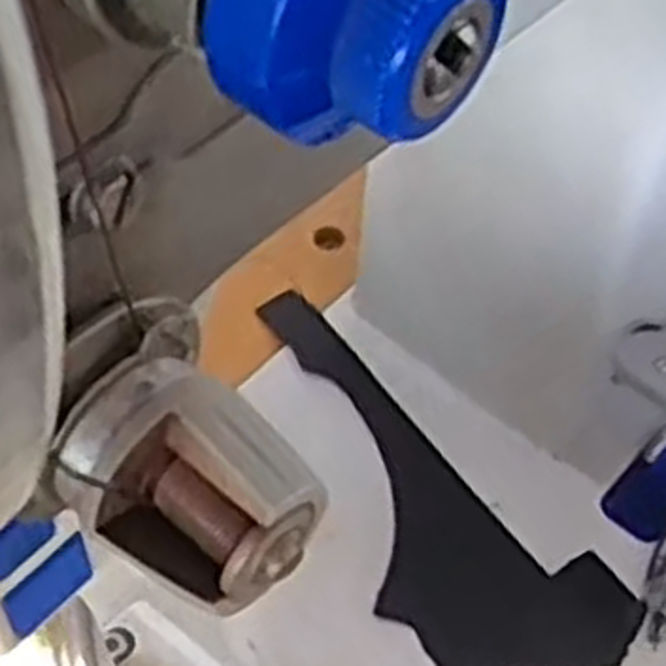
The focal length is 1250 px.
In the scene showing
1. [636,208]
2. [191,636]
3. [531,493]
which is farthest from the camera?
[531,493]

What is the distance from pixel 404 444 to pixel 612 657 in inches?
4.75

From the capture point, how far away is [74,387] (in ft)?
0.424

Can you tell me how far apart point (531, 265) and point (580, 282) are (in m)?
0.020

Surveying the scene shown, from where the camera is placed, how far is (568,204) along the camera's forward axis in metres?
0.407

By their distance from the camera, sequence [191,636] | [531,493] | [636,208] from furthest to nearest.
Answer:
[531,493]
[191,636]
[636,208]

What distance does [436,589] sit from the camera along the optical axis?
1.519 ft

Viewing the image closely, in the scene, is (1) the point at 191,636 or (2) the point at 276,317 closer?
(1) the point at 191,636

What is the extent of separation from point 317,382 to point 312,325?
0.095 ft

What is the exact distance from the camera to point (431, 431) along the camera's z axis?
1.676 feet

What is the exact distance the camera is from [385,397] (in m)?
0.517

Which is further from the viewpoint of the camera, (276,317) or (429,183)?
(276,317)

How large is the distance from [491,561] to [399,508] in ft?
0.139

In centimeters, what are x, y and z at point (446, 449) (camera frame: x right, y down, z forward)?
(4.6, 4.8, 50.6)

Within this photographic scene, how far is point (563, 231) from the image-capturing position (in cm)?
41.7

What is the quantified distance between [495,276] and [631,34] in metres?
0.131

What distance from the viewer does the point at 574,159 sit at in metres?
0.392

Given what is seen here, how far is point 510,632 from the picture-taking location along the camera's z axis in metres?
0.453

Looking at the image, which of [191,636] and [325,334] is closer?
[191,636]

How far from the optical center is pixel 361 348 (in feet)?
1.735

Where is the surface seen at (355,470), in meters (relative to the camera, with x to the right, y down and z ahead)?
(0.009, 0.055, 0.496)

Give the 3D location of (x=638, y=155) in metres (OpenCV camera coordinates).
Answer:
(0.090, -0.052, 0.371)
